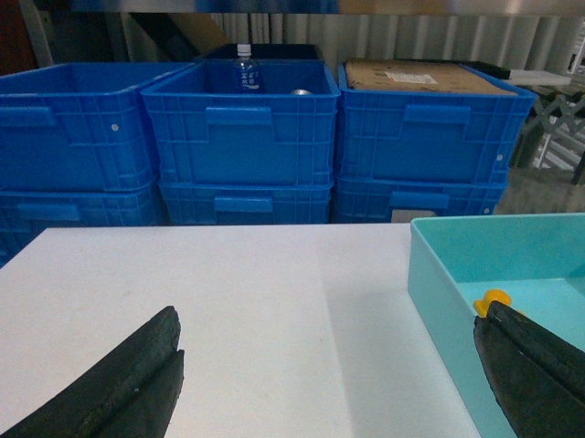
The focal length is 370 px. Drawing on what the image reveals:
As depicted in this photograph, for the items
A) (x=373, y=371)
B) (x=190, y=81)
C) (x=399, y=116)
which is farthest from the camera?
(x=190, y=81)

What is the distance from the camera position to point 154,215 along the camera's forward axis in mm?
672

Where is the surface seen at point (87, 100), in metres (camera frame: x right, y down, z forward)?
(-0.314, -0.192, 0.537)

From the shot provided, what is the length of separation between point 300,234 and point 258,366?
0.271 meters

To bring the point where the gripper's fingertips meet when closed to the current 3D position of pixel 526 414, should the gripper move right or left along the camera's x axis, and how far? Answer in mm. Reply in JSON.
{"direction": "right", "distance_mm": 41}

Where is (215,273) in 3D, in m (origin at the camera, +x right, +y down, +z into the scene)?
(-0.124, 0.059, 0.529)

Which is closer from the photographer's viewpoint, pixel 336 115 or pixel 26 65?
pixel 336 115

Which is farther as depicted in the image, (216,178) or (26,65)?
(26,65)

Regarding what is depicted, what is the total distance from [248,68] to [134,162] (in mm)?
389

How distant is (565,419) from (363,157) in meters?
0.623

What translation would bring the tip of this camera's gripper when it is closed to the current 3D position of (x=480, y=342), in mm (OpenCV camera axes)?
(39, 7, 0)

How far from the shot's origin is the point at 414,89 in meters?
0.691

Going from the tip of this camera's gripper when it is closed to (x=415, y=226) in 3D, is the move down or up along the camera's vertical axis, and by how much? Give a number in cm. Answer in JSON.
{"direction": "up", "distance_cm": 2.8}

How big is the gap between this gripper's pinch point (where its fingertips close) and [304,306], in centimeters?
37.8

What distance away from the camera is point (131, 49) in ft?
4.117

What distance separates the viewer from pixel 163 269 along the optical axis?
534 mm

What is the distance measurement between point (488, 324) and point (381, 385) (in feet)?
1.008

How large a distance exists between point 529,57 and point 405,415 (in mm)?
2280

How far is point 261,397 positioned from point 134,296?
0.766 ft

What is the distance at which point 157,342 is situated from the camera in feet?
0.285

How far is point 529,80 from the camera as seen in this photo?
162.1cm

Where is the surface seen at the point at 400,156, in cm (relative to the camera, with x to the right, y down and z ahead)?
(17.4, -13.4, 66.3)

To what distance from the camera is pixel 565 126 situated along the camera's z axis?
62.18 inches

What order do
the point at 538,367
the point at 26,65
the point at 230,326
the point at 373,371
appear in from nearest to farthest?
the point at 538,367 < the point at 373,371 < the point at 230,326 < the point at 26,65

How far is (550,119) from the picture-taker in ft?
5.029

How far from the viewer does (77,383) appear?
0.074 metres

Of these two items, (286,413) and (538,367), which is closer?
(538,367)
